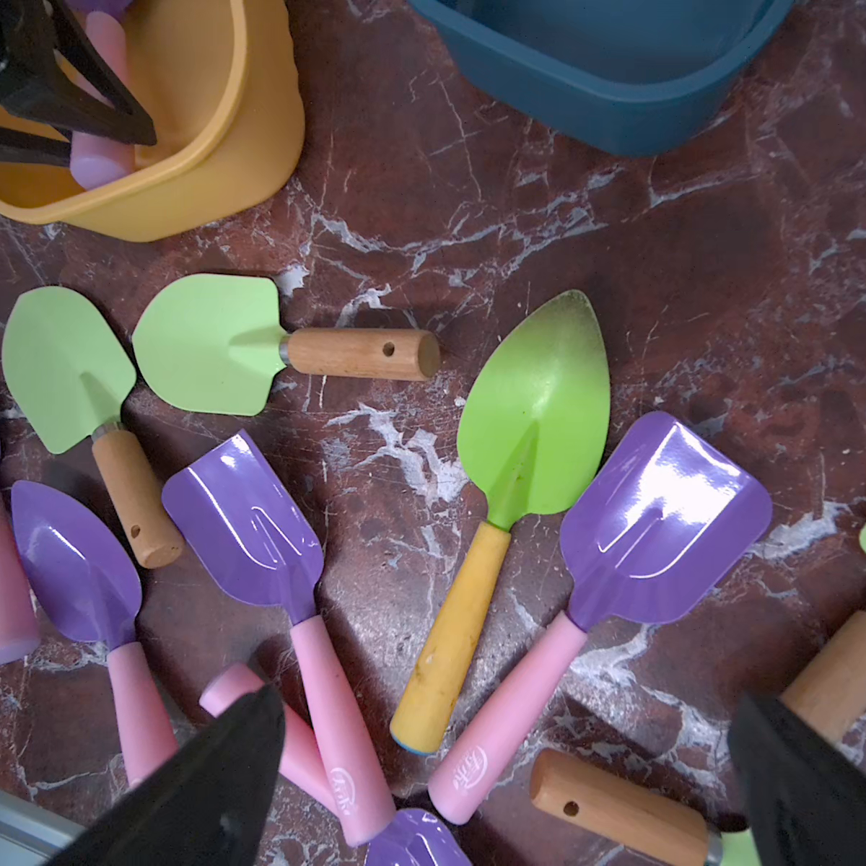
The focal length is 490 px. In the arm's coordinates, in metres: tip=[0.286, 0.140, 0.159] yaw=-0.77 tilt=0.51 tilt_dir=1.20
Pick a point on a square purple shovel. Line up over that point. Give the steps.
Square purple shovel: pixel (658, 509)
Going straight down, the gripper lands at: (569, 550)
Error right in the image ≈ 0.040 m
Error up in the image ≈ 0.021 m
Image right, in the arm's axes = (cos(yaw), sin(yaw)) = (cos(-0.77), sin(-0.77)) = (0.718, -0.696)
Image up, in the arm's axes = (-sin(yaw), cos(yaw)) = (0.696, 0.718)
Move = error right × image right + error up × image up = 0.040 × (0.718, -0.696) + 0.021 × (0.696, 0.718) = (0.043, -0.013) m
New position = tip + move = (0.286, 0.140) + (0.043, -0.013) = (0.329, 0.127) m
Length of the move = √(0.043² + (-0.013)²) = 0.045 m
Lined up before the move (within 0.02 m)? 0.045 ≥ 0.02, so no
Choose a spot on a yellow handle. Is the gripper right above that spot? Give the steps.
Yellow handle: pixel (453, 636)
Going straight down, the gripper lands at: (569, 550)
Error right in the image ≈ -0.053 m
Error up in the image ≈ -0.036 m
Image right, in the arm's axes = (cos(yaw), sin(yaw)) = (cos(-0.77), sin(-0.77)) = (0.718, -0.696)
Image up, in the arm's axes = (-sin(yaw), cos(yaw)) = (0.696, 0.718)
Move = error right × image right + error up × image up = -0.053 × (0.718, -0.696) + (-0.036) × (0.696, 0.718) = (-0.063, 0.011) m
New position = tip + move = (0.286, 0.140) + (-0.063, 0.011) = (0.223, 0.151) m
Length of the move = √((-0.063)² + 0.011²) = 0.064 m
Lined up (within 0.02 m)? 0.064 ≥ 0.02, so no
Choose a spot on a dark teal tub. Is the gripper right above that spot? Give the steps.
Dark teal tub: pixel (606, 91)
Going straight down, the gripper lands at: (569, 550)
Error right in the image ≈ 0.017 m
Error up in the image ≈ 0.168 m
Image right, in the arm's axes = (cos(yaw), sin(yaw)) = (cos(-0.77), sin(-0.77)) = (0.718, -0.696)
Image up, in the arm's axes = (-sin(yaw), cos(yaw)) = (0.696, 0.718)
Move = error right × image right + error up × image up = 0.017 × (0.718, -0.696) + 0.168 × (0.696, 0.718) = (0.129, 0.109) m
New position = tip + move = (0.286, 0.140) + (0.129, 0.109) = (0.415, 0.249) m
Length of the move = √(0.129² + 0.109²) = 0.169 m
Lined up (within 0.02 m)? 0.169 ≥ 0.02, so no
